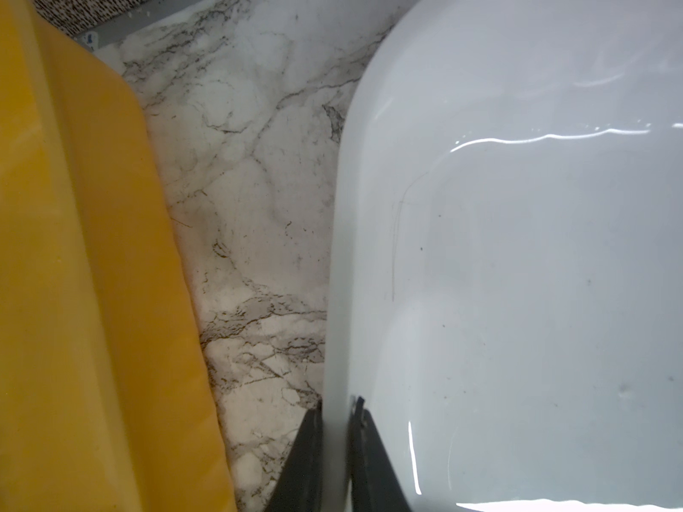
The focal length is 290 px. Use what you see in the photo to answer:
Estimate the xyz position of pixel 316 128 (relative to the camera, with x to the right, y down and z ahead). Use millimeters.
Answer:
(-13, -64, 155)

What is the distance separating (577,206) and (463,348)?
7.5 cm

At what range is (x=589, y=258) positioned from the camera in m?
0.13

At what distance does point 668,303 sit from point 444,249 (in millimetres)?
88

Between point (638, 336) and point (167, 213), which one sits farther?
point (167, 213)

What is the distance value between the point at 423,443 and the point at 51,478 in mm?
267

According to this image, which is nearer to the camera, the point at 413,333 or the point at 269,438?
the point at 413,333

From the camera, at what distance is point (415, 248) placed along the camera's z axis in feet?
0.46

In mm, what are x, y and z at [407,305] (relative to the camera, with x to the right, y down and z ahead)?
(32, 23, 142)

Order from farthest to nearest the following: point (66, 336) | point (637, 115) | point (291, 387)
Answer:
point (66, 336)
point (291, 387)
point (637, 115)

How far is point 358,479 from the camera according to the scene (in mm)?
65

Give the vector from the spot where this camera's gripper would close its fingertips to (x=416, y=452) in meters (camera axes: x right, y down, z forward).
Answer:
(0.041, 0.041, 0.049)

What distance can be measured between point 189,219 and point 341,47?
12.7 centimetres

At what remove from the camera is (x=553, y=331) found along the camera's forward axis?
129 mm

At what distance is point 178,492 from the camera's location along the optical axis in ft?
0.41

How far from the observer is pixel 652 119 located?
117 mm

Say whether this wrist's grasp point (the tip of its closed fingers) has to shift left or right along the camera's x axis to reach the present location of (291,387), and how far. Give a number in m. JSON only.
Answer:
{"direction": "left", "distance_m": 0.025}

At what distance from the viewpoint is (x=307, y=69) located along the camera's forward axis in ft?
0.51

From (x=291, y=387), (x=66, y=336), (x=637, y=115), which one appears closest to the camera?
(x=637, y=115)

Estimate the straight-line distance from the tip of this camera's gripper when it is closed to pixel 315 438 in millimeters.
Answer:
21

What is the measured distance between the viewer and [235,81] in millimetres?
166

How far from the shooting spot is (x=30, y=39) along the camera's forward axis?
11.3 cm

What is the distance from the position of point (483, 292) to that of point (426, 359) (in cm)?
4.0

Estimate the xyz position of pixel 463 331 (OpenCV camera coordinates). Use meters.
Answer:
(0.057, 0.033, 0.137)

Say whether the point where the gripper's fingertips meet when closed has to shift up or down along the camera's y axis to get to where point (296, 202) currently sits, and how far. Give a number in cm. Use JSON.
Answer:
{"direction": "up", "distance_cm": 8.0}

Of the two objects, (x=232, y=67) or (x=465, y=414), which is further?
(x=232, y=67)

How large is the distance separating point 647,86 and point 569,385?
0.12m
